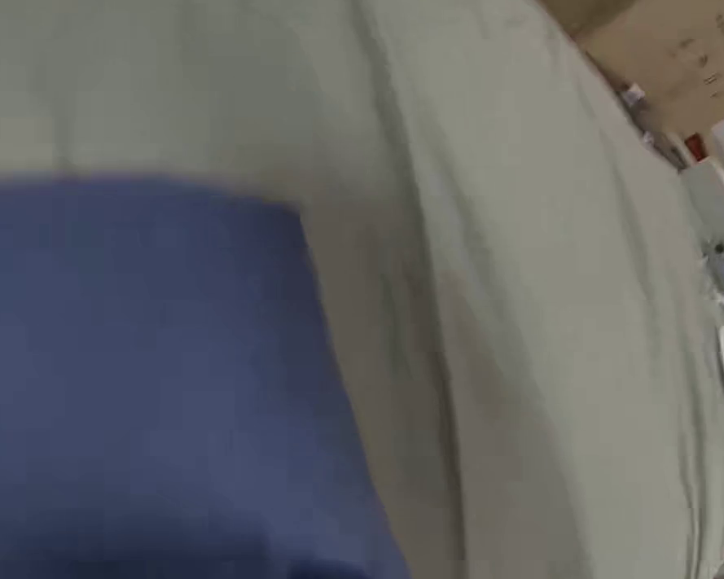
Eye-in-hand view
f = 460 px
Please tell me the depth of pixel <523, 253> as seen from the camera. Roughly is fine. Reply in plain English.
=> The distance between the lens and pixel <523, 253> is 206 mm.
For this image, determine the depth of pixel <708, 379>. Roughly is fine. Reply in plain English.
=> From where the picture was taken, pixel <708, 379> is about 317 mm away.
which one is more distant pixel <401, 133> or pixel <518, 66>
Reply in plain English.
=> Between pixel <518, 66> and pixel <401, 133>, the one that lies farther from the camera is pixel <518, 66>.
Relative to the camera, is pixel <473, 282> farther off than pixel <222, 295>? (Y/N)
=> Y
